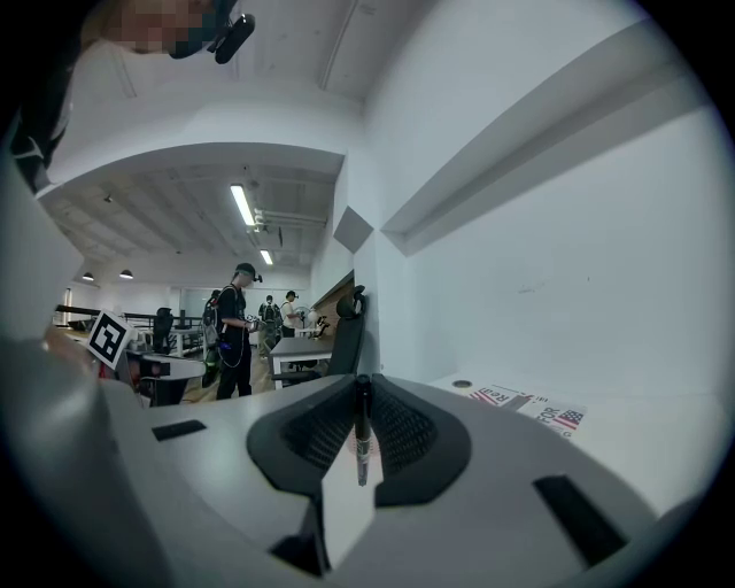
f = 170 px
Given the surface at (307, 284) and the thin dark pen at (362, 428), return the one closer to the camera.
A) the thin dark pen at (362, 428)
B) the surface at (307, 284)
A)
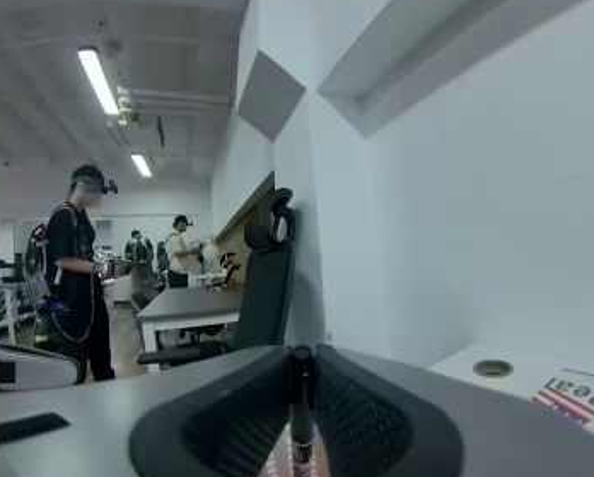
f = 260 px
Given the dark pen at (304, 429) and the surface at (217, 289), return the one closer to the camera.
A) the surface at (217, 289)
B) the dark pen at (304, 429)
B)
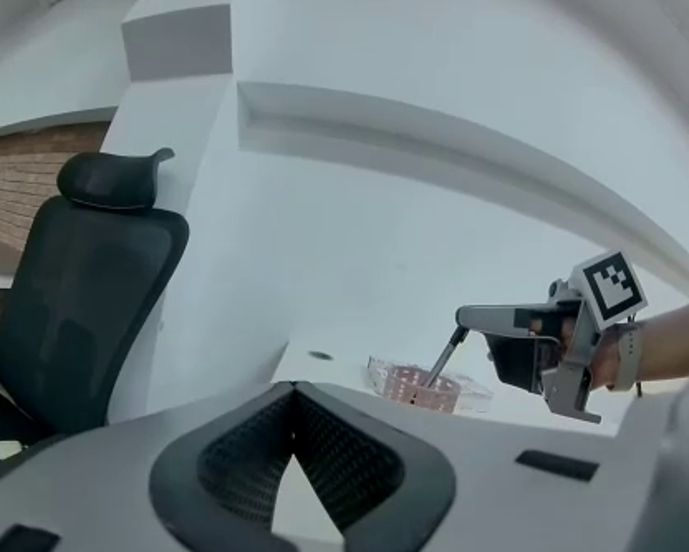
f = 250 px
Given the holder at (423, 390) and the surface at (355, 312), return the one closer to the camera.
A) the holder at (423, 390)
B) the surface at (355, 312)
A)
